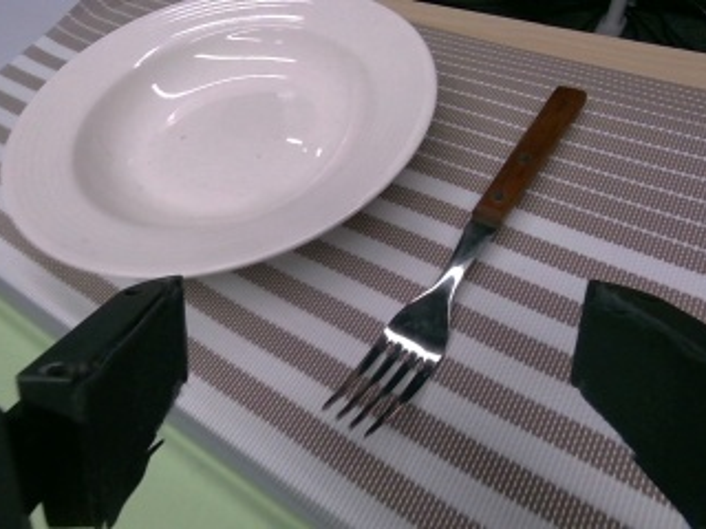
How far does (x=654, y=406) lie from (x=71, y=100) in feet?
0.93

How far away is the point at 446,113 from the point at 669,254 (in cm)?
12.3

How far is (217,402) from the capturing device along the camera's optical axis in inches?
6.99

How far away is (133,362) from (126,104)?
23.7 centimetres

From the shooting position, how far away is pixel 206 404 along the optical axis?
0.583 feet

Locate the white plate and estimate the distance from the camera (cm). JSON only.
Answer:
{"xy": [219, 133], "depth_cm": 25.6}

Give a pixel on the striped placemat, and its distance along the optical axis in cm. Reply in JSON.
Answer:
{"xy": [625, 221], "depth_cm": 20.5}

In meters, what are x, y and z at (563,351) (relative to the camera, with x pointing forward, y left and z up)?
(0.175, -0.076, -0.031)

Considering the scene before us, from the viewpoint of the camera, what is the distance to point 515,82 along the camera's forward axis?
0.26m

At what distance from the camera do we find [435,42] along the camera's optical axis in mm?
295

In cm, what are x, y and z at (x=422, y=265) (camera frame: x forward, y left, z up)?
(20.3, -2.9, 0.0)

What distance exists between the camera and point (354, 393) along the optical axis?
175 millimetres

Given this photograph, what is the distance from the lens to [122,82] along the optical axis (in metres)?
0.26

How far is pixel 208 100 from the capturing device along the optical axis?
272 millimetres

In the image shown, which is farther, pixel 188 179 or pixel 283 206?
pixel 188 179

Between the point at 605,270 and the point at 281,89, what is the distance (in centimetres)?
18.8

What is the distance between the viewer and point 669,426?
2.95 inches

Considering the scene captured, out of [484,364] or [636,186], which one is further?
[636,186]

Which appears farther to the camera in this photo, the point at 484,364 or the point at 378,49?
the point at 378,49
